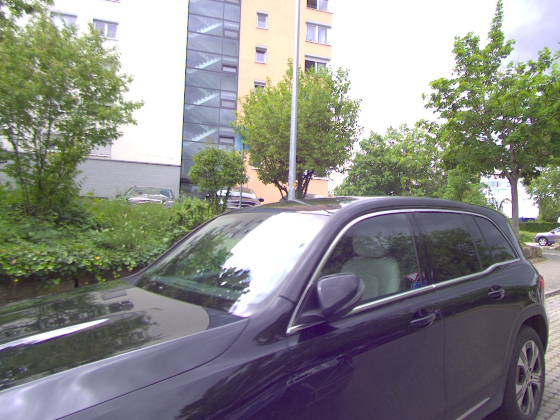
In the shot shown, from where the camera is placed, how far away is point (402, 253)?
3464 mm

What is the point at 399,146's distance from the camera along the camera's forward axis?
197ft

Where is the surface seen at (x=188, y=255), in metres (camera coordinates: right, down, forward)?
(-0.62, 0.30, 2.78)

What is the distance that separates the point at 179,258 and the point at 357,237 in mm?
1218

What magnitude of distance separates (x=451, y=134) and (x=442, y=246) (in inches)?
550

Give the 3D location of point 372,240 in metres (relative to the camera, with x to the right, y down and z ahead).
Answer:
(0.58, 0.19, 2.49)

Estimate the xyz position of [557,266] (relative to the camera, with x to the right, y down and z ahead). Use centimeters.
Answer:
(888, 174, 1244)

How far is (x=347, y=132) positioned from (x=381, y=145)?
179ft

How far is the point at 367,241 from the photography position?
8.35 feet

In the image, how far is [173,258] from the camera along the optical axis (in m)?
2.70

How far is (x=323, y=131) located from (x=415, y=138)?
2255 inches

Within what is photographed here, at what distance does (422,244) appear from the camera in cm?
342

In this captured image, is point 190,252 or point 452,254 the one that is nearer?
point 190,252

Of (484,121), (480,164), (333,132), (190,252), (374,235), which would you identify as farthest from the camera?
(480,164)

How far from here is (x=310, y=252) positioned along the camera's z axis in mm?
3117

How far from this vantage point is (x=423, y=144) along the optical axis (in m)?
62.0

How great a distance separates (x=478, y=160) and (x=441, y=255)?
16408 millimetres

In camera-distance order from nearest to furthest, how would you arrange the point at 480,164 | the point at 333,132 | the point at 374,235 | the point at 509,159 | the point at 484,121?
the point at 374,235 → the point at 333,132 → the point at 484,121 → the point at 509,159 → the point at 480,164

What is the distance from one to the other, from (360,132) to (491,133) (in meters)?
9.51

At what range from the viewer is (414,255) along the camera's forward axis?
3.46m

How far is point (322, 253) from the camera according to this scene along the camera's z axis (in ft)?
10.3

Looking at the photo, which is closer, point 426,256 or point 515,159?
point 426,256

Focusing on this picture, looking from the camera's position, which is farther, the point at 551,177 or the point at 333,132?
the point at 551,177
